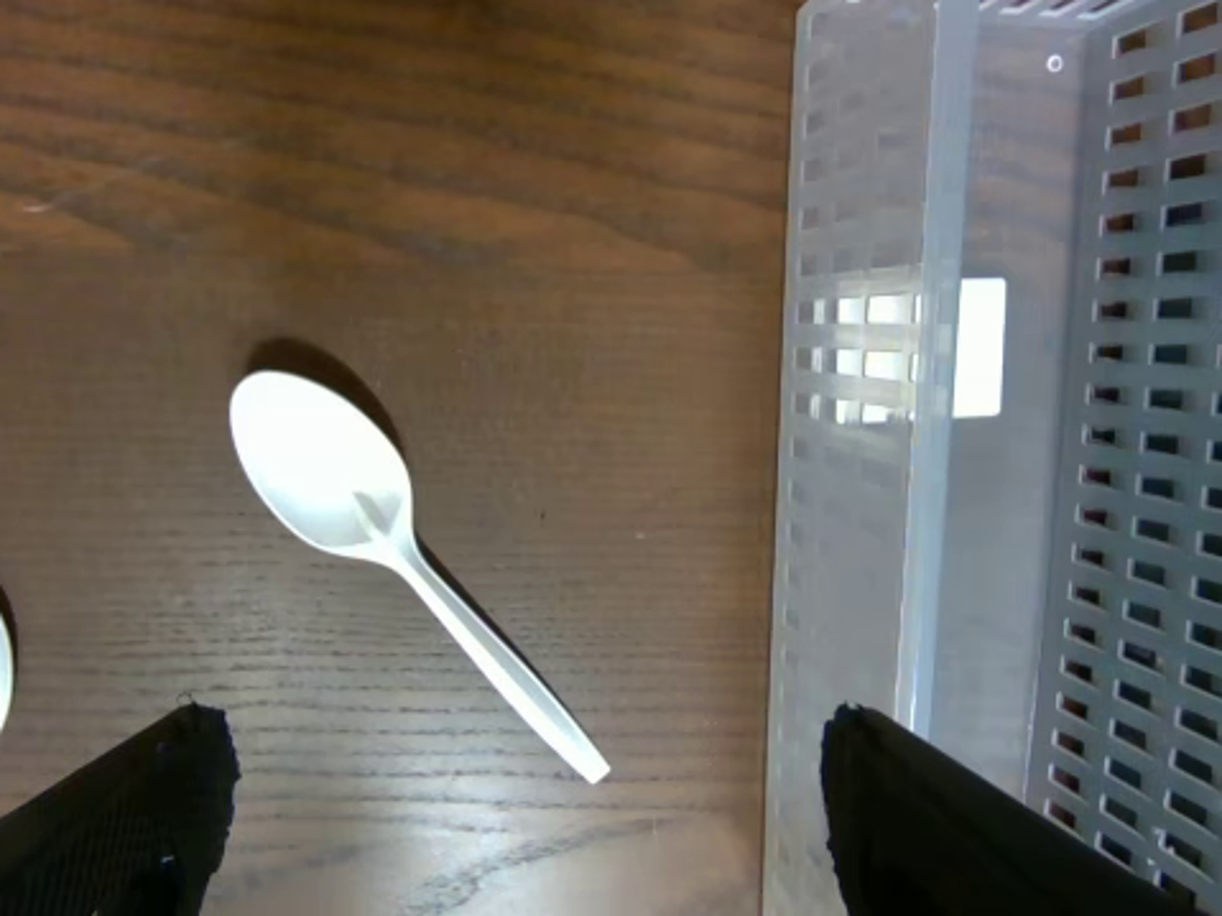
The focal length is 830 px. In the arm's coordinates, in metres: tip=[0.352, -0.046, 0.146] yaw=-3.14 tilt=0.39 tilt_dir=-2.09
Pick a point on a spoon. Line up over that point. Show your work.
Spoon: at (322, 465)
Going straight down, the gripper lands at: (411, 510)
Error right in the picture: about -0.025 m
Error up in the picture: about 0.014 m
Picture right, in the arm's axes = (cos(yaw), sin(yaw)) = (cos(-3.14), sin(-3.14)) = (-1.000, -0.002)
Picture up, in the arm's axes = (-sin(yaw), cos(yaw)) = (0.002, -1.000)
Move = error right * picture right + error up * picture up = -0.025 * (-1.000, -0.002) + 0.014 * (0.002, -1.000) = (0.025, -0.014) m
Goal = tip + move = (0.352, -0.046) + (0.025, -0.014) = (0.377, -0.060) m
Distance to move = sqrt(0.025^2 + (-0.014)^2) = 0.029 m
Lined up before moving (within 0.02 m)? 0.029 >= 0.02, so no
